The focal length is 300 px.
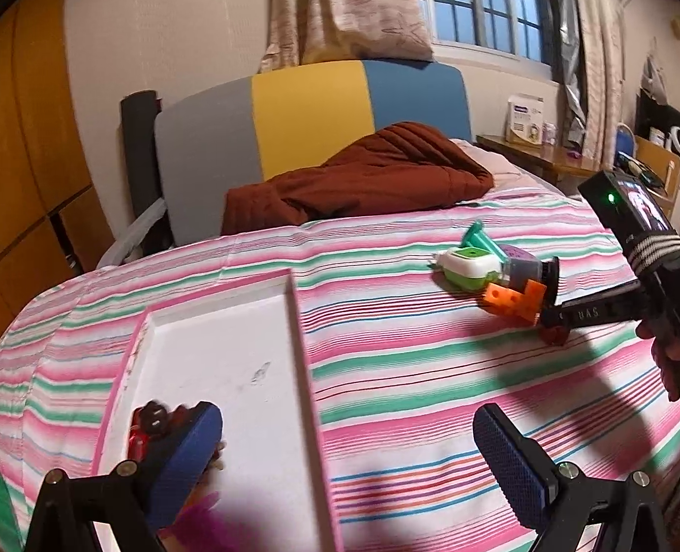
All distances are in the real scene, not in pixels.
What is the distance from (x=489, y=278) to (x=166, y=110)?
1.146 metres

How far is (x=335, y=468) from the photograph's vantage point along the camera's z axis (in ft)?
0.558

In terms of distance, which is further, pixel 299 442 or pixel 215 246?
pixel 215 246

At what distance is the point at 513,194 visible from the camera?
56.5 centimetres

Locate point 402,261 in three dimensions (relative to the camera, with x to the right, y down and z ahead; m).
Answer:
(0.078, -0.018, 0.372)

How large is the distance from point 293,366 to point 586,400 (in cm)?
25.9

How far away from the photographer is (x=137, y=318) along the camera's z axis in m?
0.344

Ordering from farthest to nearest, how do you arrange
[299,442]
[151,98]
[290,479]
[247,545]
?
1. [151,98]
2. [299,442]
3. [290,479]
4. [247,545]

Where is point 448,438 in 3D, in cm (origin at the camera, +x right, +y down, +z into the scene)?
(7.5, 11.0, 17.6)

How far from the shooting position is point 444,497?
140 mm

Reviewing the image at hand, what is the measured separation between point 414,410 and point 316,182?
0.441 metres

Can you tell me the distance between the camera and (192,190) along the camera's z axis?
0.931 metres

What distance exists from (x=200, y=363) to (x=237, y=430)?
0.091 metres

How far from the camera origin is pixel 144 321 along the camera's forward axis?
292 millimetres

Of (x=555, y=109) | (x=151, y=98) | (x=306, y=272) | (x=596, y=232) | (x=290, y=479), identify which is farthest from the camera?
(x=555, y=109)

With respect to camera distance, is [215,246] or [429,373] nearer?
[429,373]

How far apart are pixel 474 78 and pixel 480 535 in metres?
1.552

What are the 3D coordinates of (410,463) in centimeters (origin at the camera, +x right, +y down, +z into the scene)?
(4.6, 12.0, 16.5)

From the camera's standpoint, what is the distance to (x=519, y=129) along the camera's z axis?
99.7 centimetres

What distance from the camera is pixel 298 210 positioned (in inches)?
20.62

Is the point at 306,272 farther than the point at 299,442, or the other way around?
the point at 306,272

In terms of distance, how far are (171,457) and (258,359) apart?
194 millimetres

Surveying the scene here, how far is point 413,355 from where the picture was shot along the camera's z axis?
0.245 m
